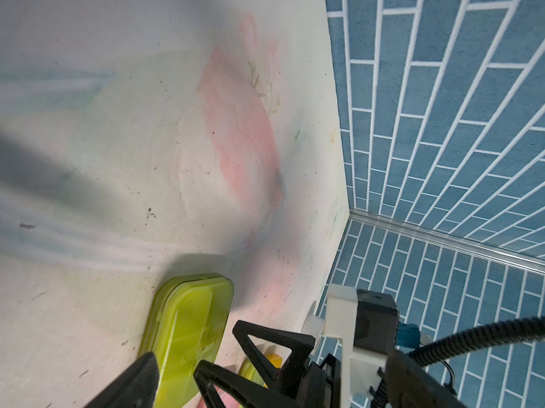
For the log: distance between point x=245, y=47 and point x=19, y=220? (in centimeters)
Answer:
around 16.2 centimeters
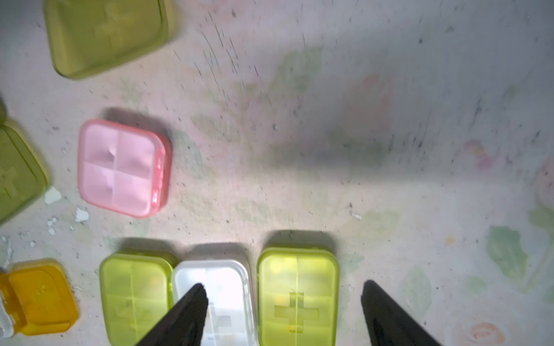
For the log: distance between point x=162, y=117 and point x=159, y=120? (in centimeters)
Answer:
around 0.4 centimeters
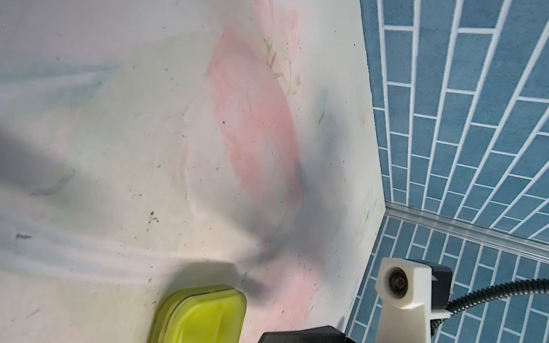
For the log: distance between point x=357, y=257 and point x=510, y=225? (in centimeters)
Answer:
around 37.8 centimeters
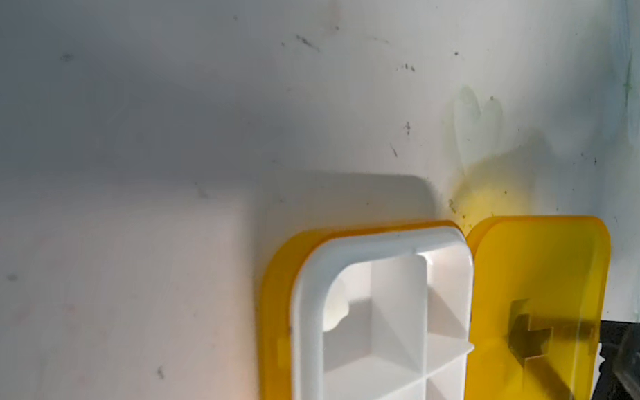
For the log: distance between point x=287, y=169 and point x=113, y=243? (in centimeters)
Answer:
around 3.6 centimeters
